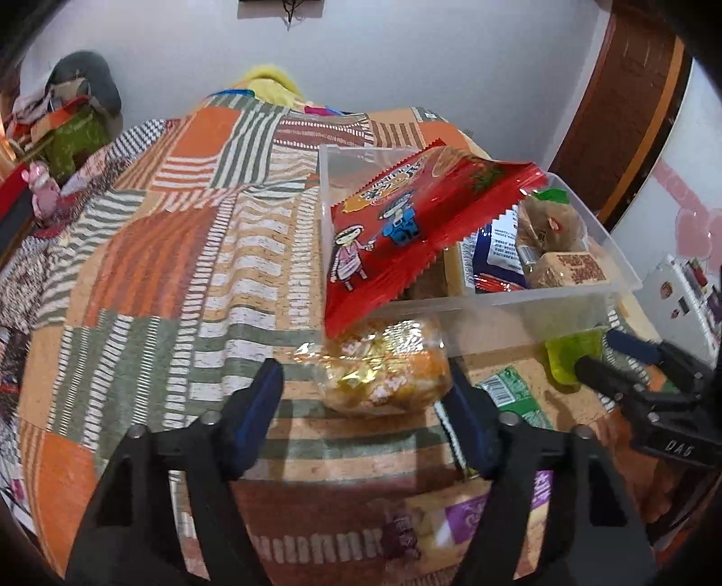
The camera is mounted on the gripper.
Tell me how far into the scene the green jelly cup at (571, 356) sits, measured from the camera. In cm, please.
14.8 centimeters.

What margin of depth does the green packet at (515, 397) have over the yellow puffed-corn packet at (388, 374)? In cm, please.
4.1 centimeters.

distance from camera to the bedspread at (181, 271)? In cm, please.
21.1 centimeters.

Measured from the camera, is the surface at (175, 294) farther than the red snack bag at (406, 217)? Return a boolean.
True

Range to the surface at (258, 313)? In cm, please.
18.2 centimeters.

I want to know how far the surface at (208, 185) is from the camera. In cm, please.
39.0 centimeters.

